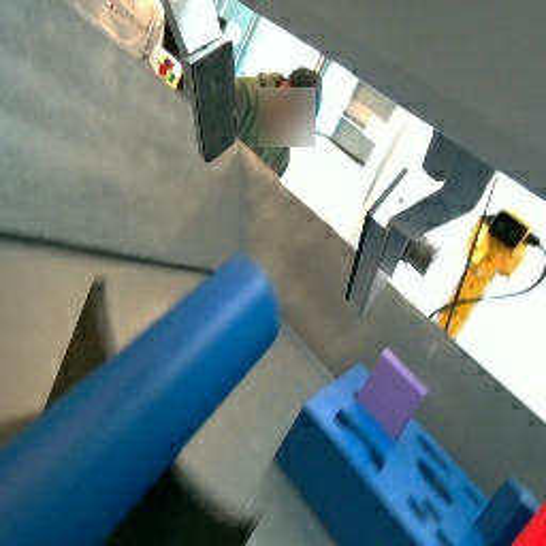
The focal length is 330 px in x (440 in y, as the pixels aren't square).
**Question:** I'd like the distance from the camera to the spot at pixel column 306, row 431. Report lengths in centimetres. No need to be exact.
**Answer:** 28 centimetres

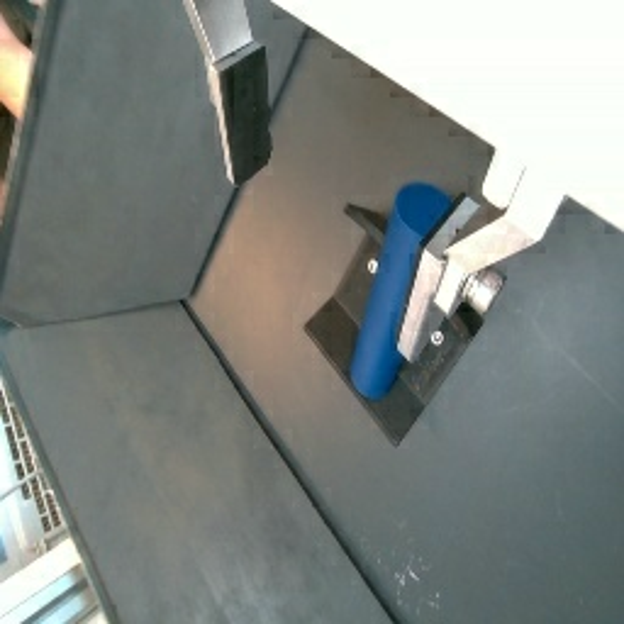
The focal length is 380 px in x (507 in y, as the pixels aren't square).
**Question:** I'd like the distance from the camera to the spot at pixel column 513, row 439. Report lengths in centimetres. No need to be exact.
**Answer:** 32 centimetres

